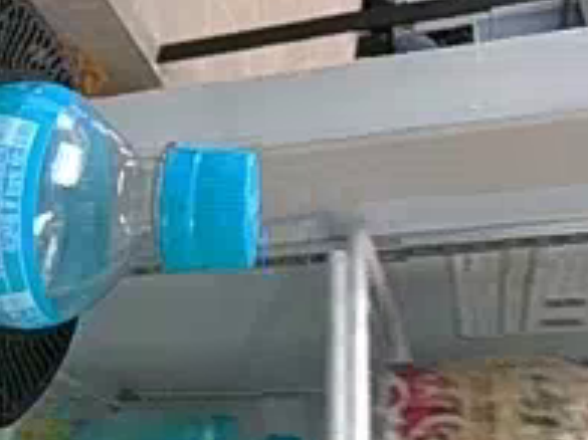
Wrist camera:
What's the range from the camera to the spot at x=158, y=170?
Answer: I'd estimate 16 cm.
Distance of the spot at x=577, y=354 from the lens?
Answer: 46 cm, roughly.
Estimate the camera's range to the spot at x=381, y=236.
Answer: Somewhere near 31 cm.
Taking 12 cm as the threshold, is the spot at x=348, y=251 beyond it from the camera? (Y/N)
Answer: Y.
